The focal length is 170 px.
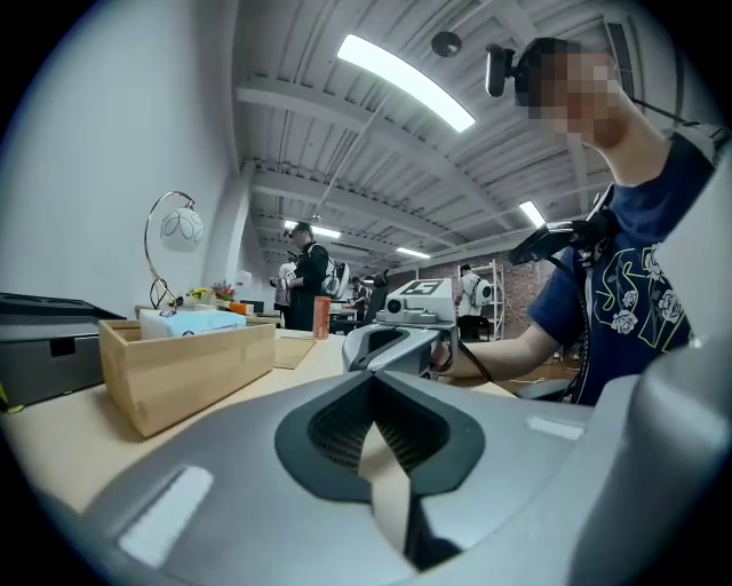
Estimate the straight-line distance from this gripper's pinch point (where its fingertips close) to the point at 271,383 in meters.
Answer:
0.188

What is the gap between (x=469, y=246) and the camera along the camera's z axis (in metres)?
4.353

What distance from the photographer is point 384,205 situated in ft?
11.113

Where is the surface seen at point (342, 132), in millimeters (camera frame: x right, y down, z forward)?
(-319, -2059, 1751)

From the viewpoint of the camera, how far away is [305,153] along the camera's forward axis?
2.098m

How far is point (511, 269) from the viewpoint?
12.160 ft

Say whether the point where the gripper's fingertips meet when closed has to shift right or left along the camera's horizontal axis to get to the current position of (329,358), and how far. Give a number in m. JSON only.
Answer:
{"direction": "left", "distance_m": 0.091}

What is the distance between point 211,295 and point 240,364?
4.998ft

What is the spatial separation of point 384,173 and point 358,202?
78.6cm

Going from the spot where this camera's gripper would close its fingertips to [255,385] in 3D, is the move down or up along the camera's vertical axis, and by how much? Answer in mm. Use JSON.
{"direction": "down", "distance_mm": 74}

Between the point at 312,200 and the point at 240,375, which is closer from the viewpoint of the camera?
the point at 240,375

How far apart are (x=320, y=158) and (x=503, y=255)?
4807 millimetres

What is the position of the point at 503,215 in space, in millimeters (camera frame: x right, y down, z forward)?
(2973, -1649, 3009)

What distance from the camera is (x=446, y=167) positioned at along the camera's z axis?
2.069m

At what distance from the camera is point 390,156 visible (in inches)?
84.68

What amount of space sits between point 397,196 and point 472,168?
4.815ft

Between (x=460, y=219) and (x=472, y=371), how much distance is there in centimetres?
441.1

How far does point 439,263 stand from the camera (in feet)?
16.215

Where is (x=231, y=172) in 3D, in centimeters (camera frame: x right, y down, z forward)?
(-199.8, -175.8, 184.9)

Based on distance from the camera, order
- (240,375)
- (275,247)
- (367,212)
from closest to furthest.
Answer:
1. (240,375)
2. (367,212)
3. (275,247)

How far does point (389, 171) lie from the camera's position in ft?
8.093

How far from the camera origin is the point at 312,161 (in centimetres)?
227.4

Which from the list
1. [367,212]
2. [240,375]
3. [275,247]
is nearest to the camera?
[240,375]

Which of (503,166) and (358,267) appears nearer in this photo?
(503,166)

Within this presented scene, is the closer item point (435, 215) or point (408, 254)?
point (435, 215)

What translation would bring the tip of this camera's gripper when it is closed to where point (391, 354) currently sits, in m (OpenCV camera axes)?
(0.011, -0.004, 0.020)

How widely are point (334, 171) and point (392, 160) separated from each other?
0.966 m
